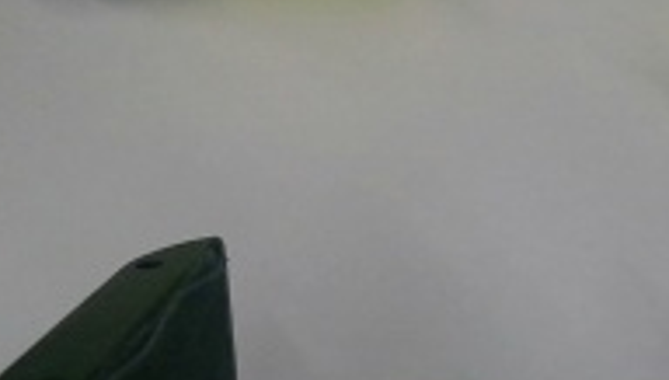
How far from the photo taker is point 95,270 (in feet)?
0.463

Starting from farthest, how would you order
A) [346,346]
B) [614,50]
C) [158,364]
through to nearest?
[614,50] → [346,346] → [158,364]

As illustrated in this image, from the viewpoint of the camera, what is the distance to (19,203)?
0.149 meters

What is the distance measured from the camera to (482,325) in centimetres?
13.7

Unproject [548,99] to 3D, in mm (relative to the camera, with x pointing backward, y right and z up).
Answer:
(-179, 52, 22)

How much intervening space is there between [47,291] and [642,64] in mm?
149

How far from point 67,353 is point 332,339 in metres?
0.069

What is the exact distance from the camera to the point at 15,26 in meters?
0.181

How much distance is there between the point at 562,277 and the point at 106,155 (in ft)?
0.306

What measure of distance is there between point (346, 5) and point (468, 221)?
0.072 meters

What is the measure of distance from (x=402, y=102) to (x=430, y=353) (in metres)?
0.064

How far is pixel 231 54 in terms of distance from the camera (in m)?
0.180

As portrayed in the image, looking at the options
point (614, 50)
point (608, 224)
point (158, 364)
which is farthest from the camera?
point (614, 50)

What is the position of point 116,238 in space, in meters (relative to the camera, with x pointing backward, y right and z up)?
(-0.146, -0.039, -0.009)

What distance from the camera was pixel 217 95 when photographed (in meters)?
0.171

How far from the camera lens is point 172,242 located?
146 millimetres

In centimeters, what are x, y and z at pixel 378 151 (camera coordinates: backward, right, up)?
(-16.4, 1.0, 0.8)

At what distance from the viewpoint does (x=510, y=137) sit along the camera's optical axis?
0.169 m

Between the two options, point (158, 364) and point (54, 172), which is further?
point (54, 172)

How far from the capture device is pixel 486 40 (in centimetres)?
19.2

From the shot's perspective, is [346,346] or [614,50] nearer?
[346,346]
